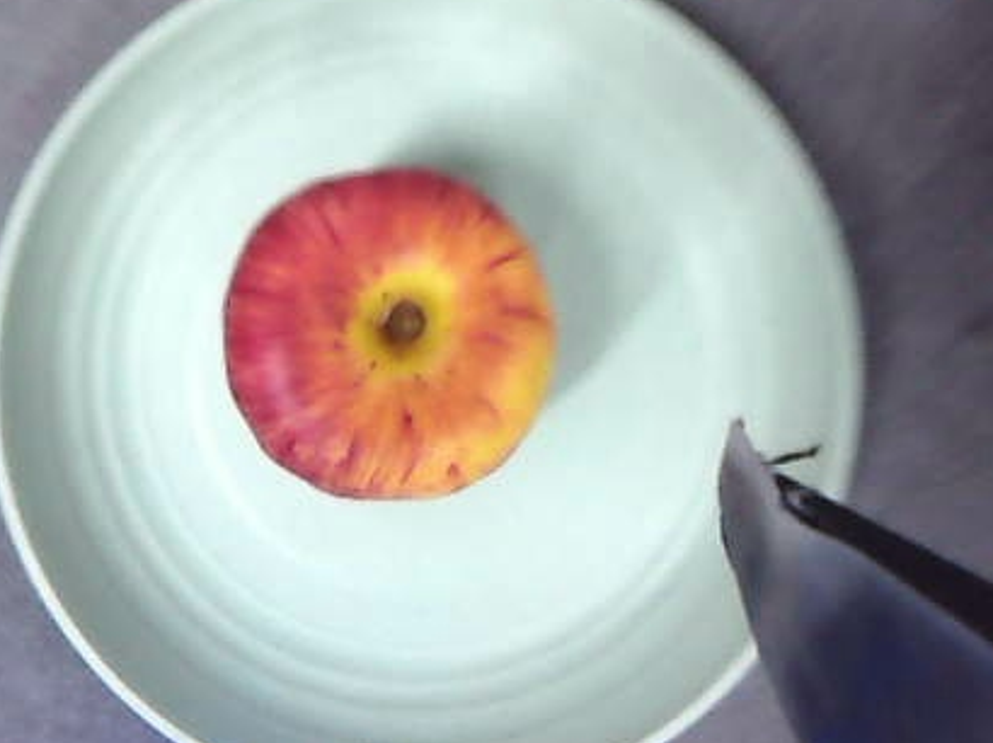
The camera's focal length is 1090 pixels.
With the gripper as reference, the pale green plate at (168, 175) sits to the left.
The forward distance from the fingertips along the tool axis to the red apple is 74 mm.
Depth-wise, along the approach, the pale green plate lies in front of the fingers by 145 mm.
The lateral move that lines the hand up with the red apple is 7 mm to the right.
